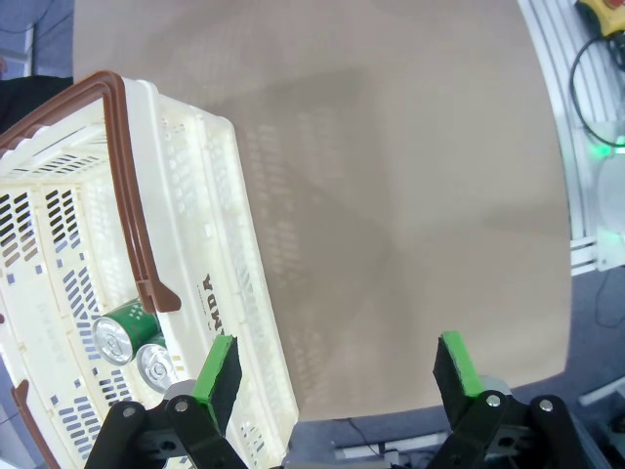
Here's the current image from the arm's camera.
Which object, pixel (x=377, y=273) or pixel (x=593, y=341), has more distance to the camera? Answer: pixel (x=593, y=341)
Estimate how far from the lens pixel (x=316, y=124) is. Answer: 0.359 m
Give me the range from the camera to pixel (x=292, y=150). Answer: 0.367 m
